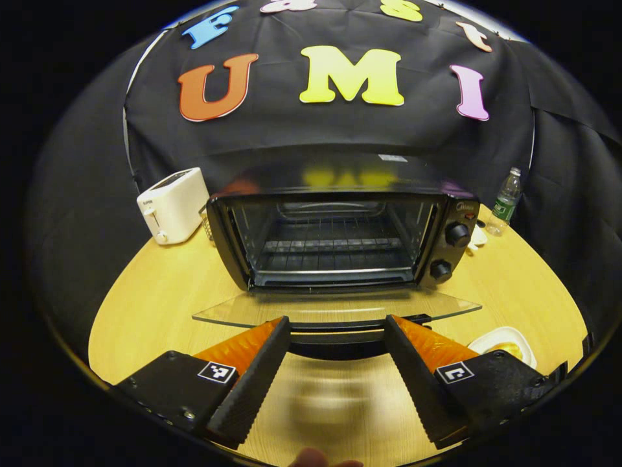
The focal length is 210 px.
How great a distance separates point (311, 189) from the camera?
0.619ft

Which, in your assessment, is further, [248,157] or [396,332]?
[248,157]

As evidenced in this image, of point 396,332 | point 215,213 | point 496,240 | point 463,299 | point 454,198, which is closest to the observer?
point 396,332

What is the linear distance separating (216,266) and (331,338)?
1.002 ft

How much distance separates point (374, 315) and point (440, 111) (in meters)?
0.69

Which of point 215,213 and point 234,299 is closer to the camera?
point 215,213

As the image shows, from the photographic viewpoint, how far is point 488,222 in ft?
1.21

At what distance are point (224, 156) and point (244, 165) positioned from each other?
82mm

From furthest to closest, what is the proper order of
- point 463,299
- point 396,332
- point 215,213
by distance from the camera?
1. point 463,299
2. point 215,213
3. point 396,332

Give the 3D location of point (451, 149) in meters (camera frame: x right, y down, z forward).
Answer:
(0.453, -0.328, 0.522)

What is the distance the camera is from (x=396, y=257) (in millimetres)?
278

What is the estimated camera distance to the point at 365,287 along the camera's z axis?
265 millimetres

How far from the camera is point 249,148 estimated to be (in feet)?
1.92

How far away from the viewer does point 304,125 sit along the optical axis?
543mm

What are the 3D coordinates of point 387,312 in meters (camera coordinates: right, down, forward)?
(0.101, 0.124, 0.249)

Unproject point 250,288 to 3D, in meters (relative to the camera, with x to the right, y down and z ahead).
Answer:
(-0.089, 0.088, 0.280)

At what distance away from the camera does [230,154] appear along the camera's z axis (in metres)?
0.59

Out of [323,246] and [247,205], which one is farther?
[323,246]

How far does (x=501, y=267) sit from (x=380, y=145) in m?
0.50

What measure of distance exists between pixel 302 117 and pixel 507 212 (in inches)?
24.50

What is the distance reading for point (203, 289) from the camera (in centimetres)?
31.7

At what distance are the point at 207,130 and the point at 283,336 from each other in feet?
2.35

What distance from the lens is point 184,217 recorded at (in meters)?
0.45
